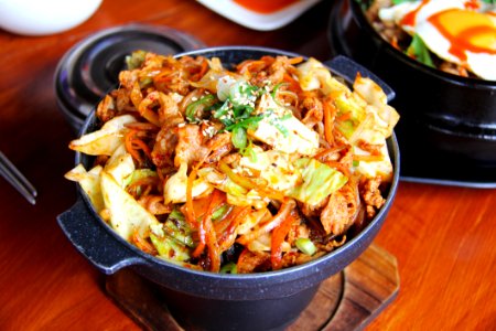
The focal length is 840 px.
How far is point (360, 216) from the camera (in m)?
0.475
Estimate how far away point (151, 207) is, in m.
0.457
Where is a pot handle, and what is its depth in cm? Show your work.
Pixel: (95, 239)
Edges: (64, 212), (127, 266)
Size in pixels = √((127 - 64)² + (266 - 212)²) = 83 px
Physical size ≈ 4.3 cm
Depth = focal length · physical size / size in pixels = 840 · 4.3 / 83 = 43.5 cm
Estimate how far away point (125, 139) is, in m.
0.482
